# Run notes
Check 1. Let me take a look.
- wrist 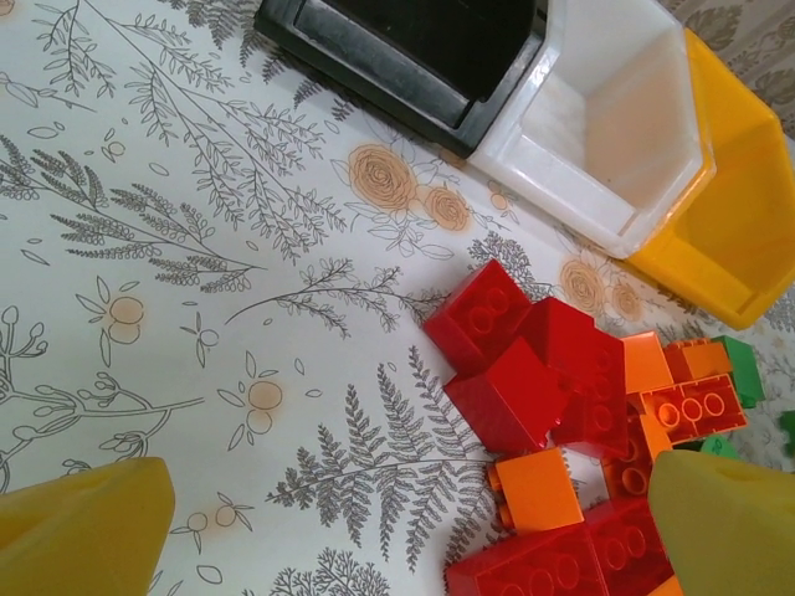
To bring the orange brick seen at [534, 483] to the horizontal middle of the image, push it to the left.
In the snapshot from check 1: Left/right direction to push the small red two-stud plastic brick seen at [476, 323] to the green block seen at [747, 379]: right.
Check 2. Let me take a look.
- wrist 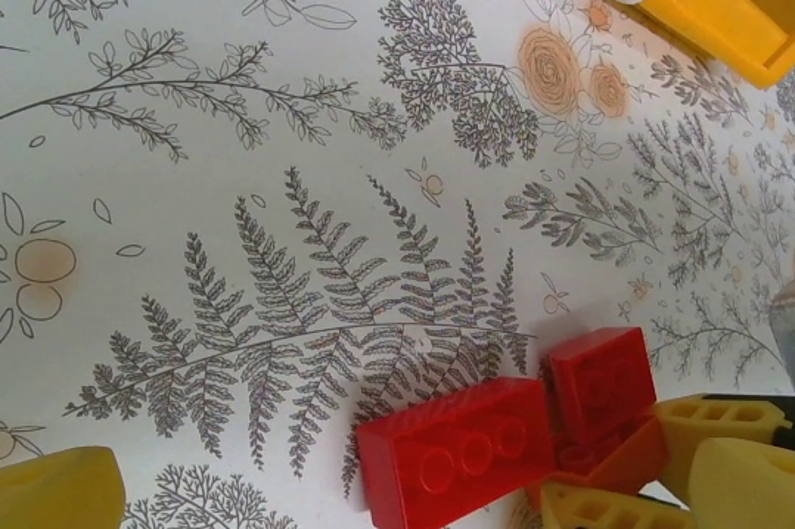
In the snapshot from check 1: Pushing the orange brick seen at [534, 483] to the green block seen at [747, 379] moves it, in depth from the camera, farther
